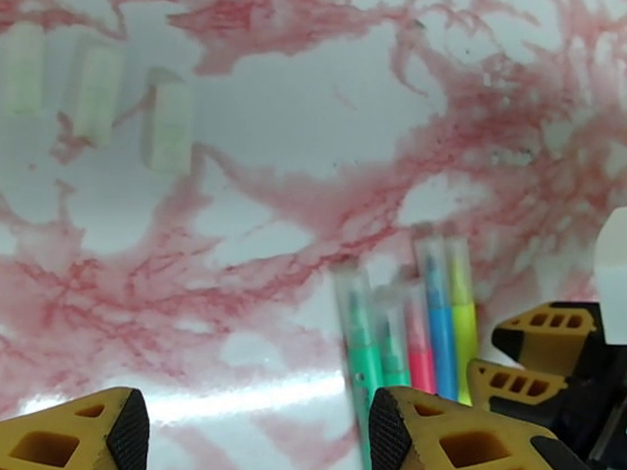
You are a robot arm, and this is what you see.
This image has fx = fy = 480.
> Is the pens @ (413, 325) located at the right of the gripper, in this picture?
(a) No
(b) Yes
b
> Please estimate how far the pens @ (413, 325) lies ahead of the gripper tips along its pointing axis.
(a) 71 millimetres
(b) 34 millimetres
(c) 49 millimetres
(d) 104 millimetres
d
